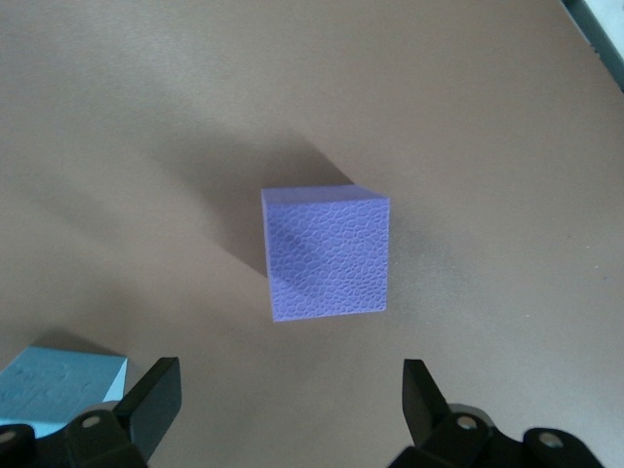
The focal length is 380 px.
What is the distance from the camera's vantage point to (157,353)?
0.823ft

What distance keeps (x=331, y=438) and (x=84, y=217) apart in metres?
0.236

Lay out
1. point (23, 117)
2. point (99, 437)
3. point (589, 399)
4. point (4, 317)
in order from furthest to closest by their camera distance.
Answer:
point (589, 399), point (4, 317), point (23, 117), point (99, 437)

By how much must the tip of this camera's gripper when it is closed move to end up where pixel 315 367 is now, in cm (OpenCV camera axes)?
(1.1, 3.1, 11.0)

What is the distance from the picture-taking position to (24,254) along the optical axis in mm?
221

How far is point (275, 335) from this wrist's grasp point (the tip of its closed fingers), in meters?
0.100

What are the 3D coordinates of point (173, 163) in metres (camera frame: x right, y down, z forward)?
(-0.084, -0.044, 0.222)

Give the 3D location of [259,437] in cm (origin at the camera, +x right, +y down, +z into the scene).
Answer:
(-4.1, 14.9, 28.2)

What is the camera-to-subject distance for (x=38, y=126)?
20.6cm

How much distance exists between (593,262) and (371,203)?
21.7cm

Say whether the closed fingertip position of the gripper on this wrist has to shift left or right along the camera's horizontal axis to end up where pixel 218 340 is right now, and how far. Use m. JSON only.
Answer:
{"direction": "left", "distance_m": 0.055}

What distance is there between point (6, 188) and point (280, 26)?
0.590 ft

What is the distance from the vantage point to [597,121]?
0.260 m

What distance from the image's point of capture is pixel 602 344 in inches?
12.34

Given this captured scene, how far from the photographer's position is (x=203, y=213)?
23.3 centimetres

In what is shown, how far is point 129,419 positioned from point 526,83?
0.282 meters

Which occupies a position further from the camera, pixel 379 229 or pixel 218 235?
pixel 218 235

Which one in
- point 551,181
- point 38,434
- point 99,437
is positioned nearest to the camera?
point 99,437

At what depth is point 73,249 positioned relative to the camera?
22.5 centimetres

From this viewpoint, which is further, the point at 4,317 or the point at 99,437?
the point at 4,317

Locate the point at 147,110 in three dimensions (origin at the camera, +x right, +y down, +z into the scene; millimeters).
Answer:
(-95, -72, 213)

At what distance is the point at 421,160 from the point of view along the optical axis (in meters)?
0.247

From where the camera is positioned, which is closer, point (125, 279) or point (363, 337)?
point (125, 279)

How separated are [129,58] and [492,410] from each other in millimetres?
365

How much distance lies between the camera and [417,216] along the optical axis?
0.257m

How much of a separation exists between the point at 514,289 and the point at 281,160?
199mm

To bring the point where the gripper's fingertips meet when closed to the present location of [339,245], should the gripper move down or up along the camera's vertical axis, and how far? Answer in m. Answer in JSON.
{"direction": "up", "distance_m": 0.059}
